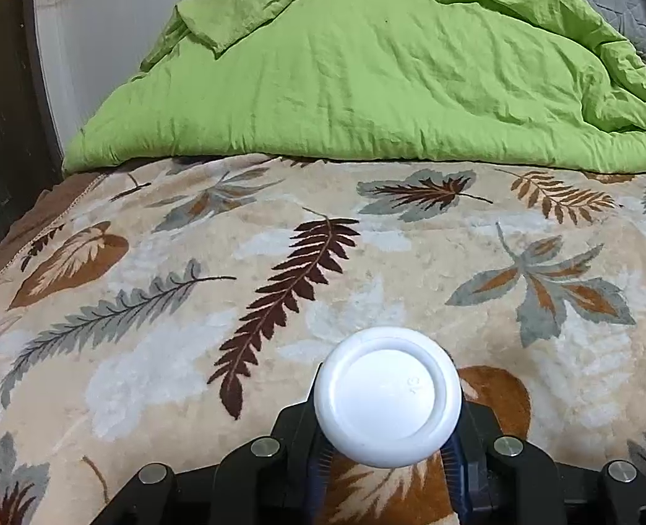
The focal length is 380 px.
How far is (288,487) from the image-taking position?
2.80 inches

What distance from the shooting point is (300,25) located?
540mm

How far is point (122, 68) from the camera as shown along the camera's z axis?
2.843ft

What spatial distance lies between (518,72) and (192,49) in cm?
56.8

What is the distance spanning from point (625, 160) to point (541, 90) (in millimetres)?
191

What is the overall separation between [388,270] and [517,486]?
0.260 m

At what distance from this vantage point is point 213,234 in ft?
1.180

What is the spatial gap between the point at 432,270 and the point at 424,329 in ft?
0.232

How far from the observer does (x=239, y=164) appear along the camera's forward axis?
0.519m

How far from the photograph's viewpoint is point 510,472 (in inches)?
2.51

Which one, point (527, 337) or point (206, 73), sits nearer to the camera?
point (527, 337)

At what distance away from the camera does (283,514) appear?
67mm

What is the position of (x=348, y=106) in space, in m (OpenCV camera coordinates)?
(0.030, -0.222, 0.510)

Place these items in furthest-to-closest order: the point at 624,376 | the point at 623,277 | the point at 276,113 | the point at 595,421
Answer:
the point at 276,113 → the point at 623,277 → the point at 624,376 → the point at 595,421

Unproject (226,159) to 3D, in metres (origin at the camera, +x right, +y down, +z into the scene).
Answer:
(-0.143, -0.148, 0.528)

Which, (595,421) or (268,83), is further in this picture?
(268,83)

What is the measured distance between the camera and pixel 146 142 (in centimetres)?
54.5

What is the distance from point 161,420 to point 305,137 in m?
0.421

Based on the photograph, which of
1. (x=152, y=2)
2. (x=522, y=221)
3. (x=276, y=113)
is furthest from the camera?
(x=152, y=2)

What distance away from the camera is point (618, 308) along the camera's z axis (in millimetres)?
237

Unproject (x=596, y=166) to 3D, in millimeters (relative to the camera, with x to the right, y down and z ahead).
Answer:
(407, -152, 455)

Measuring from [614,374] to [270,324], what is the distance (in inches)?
9.67

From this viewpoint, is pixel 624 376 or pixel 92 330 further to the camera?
pixel 92 330
